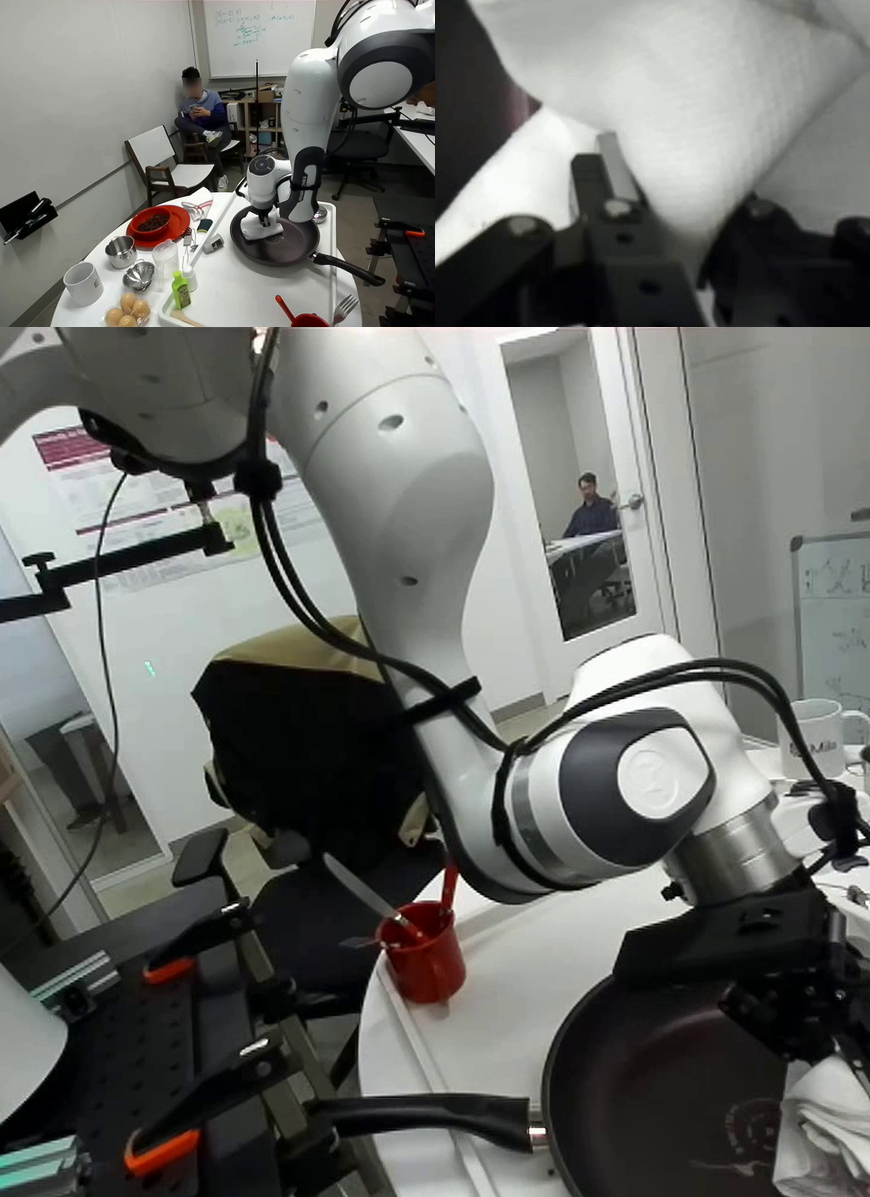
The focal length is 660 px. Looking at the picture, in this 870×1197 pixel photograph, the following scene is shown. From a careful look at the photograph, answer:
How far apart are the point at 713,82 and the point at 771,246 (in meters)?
0.034

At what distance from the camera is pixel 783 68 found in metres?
0.137

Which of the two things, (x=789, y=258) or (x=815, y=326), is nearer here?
(x=815, y=326)

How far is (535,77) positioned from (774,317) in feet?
0.265

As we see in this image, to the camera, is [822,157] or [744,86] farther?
[822,157]

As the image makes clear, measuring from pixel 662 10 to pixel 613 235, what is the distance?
0.165 ft

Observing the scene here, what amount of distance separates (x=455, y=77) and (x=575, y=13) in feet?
0.262

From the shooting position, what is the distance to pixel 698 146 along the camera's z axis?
0.450 feet

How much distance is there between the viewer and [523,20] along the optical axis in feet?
0.480

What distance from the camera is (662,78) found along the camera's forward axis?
14.2 cm

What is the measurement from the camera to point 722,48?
0.135 meters

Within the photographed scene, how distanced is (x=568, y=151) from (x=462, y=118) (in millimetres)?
60

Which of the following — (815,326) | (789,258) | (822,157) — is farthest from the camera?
(822,157)

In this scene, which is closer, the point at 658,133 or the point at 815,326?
the point at 815,326

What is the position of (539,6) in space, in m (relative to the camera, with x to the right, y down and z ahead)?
(-0.025, -0.035, 0.142)

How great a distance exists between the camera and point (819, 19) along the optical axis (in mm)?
149

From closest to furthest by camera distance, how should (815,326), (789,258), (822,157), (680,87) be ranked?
1. (815,326)
2. (789,258)
3. (680,87)
4. (822,157)

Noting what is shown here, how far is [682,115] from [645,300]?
0.052 meters

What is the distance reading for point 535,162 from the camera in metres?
0.174

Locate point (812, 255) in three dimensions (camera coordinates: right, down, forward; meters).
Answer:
(0.027, 0.015, 0.123)

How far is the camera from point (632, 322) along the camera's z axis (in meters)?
0.091

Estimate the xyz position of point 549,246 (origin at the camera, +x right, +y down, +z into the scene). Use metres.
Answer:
(-0.018, 0.015, 0.117)

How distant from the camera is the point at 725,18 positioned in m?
0.135
